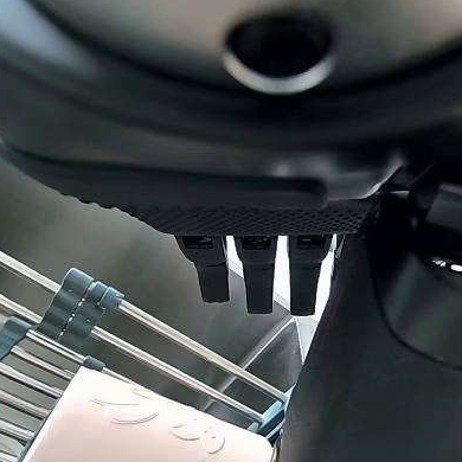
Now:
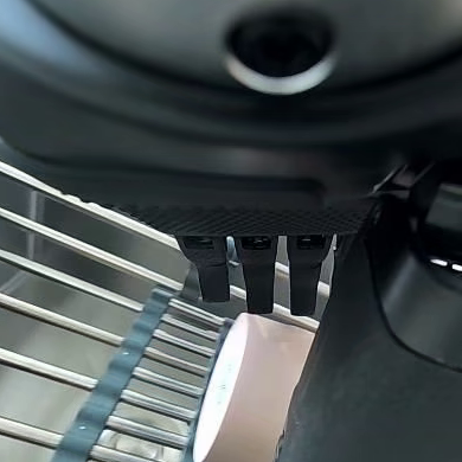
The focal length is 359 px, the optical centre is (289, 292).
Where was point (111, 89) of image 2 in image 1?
on the gripper
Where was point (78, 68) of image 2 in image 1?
on the gripper
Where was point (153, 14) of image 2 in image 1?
on the gripper
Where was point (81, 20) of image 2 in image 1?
on the gripper
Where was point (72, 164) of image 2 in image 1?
on the gripper
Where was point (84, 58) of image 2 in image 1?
on the gripper
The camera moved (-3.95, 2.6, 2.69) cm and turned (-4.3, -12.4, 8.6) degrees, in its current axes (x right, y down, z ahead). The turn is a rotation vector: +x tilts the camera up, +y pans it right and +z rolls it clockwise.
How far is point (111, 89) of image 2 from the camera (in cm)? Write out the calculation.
Match in image 1: it moves with the camera, so can't triangulate
Depth by eye ≈ 4.9 cm
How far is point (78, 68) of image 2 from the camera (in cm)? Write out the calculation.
Match in image 1: it moves with the camera, so can't triangulate
Depth by eye ≈ 4.6 cm
